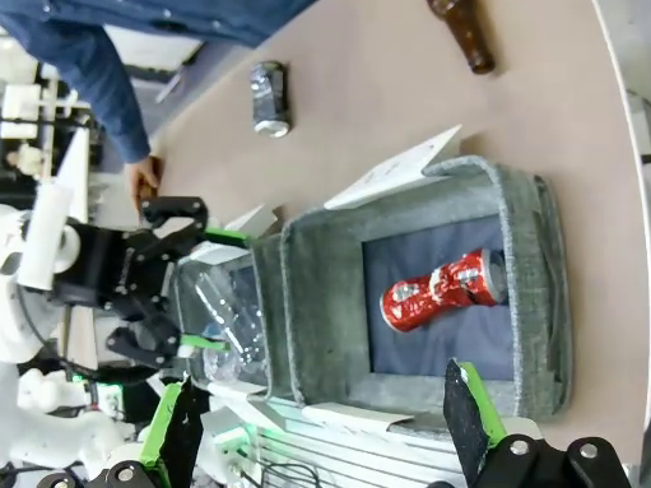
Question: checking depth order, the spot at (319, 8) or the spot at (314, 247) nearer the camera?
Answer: spot at (314, 247)

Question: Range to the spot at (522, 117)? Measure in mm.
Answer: 409

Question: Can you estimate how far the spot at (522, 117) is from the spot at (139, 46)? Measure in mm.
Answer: 3012

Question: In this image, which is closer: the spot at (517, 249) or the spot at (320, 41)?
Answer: spot at (517, 249)

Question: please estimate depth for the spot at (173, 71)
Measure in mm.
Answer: 3177

